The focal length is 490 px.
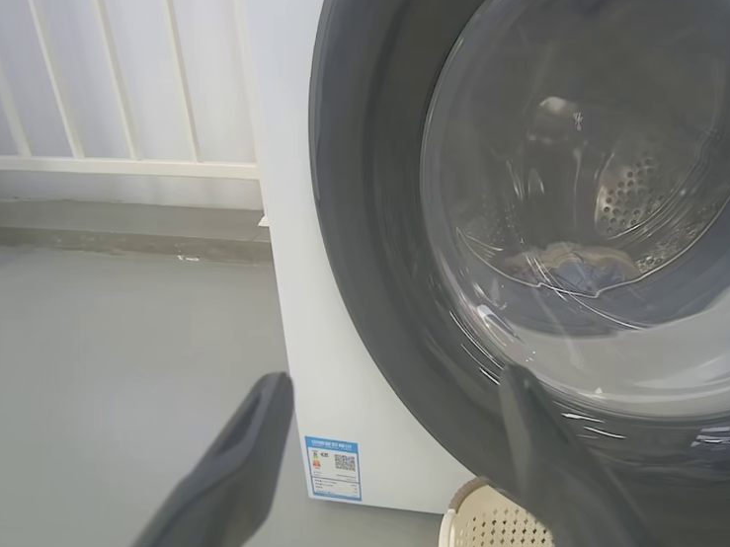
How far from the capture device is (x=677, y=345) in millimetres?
424

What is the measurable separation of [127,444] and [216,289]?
51.5cm

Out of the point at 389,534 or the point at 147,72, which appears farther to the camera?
the point at 147,72

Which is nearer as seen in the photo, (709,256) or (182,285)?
(709,256)

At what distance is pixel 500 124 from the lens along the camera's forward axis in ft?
1.289

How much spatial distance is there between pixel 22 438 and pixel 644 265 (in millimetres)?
934

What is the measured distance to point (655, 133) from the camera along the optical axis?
37.3 cm

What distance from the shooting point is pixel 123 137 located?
1323 millimetres

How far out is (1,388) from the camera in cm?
91.4

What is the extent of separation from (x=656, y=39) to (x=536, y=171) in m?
0.129

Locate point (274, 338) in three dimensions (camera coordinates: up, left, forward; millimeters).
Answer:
(-136, 187, 1000)

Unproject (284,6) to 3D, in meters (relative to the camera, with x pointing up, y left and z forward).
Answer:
(0.201, 0.060, 0.371)

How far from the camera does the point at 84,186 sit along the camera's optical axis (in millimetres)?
1478

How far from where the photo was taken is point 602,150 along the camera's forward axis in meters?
0.391

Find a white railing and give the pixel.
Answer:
[73, 157]

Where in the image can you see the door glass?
(667,198)

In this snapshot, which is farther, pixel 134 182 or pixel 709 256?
pixel 134 182

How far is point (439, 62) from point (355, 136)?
84 mm

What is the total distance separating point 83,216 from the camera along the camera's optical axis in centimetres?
144.7
